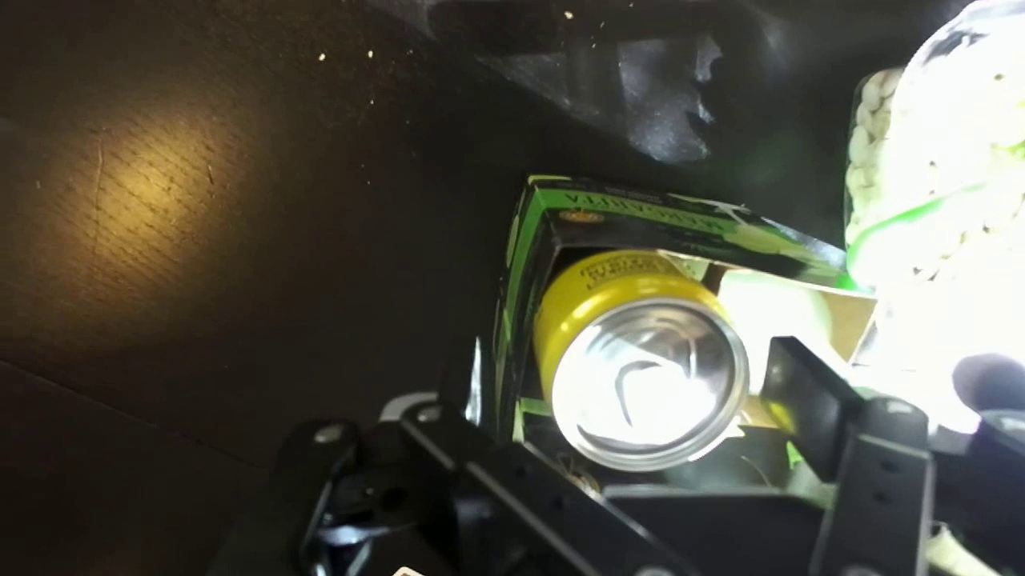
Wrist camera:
I need the width of the can.
around 5.2cm
How far does the camera sit from the can?
around 15.1cm
